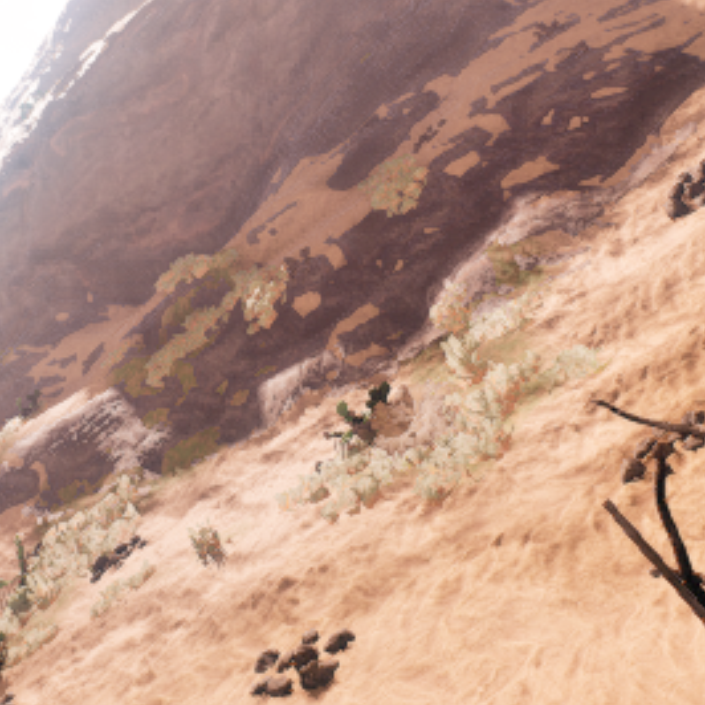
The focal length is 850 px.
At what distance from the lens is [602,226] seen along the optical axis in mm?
10269

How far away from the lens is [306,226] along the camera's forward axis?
49.8 ft

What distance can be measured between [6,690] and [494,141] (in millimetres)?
9151

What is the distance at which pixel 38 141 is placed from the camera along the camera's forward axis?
907 inches

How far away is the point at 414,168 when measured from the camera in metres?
12.9

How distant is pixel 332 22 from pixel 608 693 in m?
17.4

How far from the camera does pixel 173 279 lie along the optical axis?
619 inches

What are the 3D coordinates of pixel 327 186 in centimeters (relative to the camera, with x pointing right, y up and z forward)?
(-51, 318, 1591)

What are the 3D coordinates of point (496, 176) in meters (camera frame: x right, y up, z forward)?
(1.93, 2.49, 11.90)

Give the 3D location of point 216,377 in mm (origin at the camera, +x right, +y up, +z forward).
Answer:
(-2146, -321, 13196)

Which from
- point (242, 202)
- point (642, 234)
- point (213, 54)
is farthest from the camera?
point (213, 54)

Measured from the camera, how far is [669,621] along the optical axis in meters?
4.89

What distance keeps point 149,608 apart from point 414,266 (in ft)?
18.3

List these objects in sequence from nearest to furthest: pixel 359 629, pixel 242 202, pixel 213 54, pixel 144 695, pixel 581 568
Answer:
pixel 581 568 < pixel 359 629 < pixel 144 695 < pixel 242 202 < pixel 213 54

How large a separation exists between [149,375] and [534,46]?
8.25 meters

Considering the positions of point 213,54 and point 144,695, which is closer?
point 144,695

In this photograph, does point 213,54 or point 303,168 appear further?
point 213,54

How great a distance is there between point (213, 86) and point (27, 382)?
8.92 m

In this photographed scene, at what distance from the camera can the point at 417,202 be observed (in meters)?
12.5

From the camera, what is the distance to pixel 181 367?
1381 centimetres

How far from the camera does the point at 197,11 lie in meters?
21.5

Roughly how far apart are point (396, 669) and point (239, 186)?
616 inches

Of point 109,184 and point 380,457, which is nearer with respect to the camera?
point 380,457
